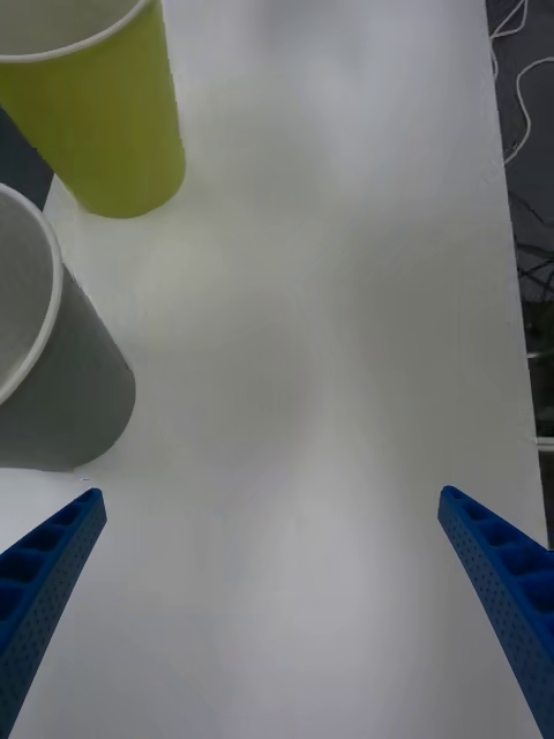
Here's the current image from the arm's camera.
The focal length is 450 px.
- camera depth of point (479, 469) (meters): 0.468
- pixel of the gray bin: (52, 370)
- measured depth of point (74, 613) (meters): 0.434
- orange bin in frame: false
